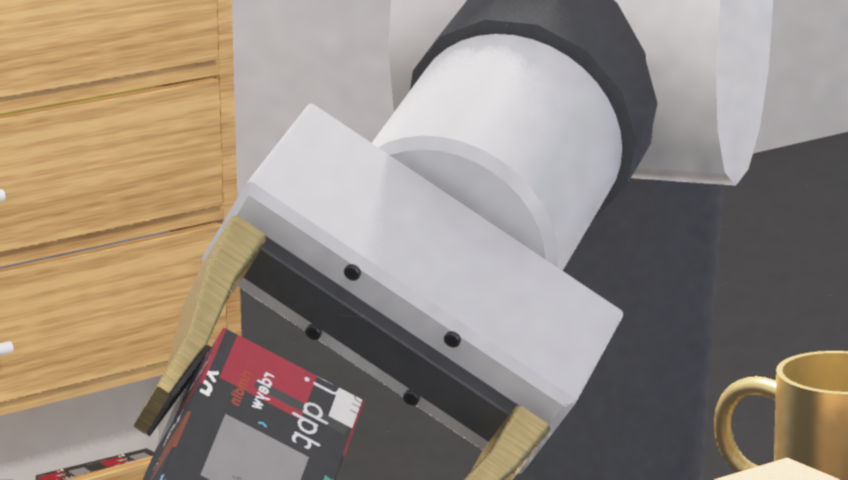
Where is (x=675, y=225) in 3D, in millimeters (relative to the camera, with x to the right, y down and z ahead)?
(97, -6, 1095)

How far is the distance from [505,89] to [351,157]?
0.06 metres

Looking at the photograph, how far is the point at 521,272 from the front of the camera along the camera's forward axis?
824 mm

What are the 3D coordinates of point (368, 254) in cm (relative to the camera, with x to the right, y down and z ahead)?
(-1.6, 0.4, 80.0)

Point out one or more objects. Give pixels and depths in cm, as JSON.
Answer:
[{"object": "mug", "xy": [798, 413], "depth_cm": 148.2}]

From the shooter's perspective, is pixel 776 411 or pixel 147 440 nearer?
pixel 776 411

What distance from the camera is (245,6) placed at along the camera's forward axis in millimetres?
4091

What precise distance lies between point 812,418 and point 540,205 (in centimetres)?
67.7

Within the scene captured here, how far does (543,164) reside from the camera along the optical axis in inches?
32.99

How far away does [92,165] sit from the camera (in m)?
2.73

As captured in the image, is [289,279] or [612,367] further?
[612,367]

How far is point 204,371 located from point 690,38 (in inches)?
9.14

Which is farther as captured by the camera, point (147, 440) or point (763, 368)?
point (763, 368)

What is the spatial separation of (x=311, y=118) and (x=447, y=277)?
2.53 inches

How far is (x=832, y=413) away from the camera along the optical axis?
147.2 centimetres

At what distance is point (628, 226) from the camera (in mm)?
1091

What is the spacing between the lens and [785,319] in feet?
12.96

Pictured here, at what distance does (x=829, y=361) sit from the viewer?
5.024ft
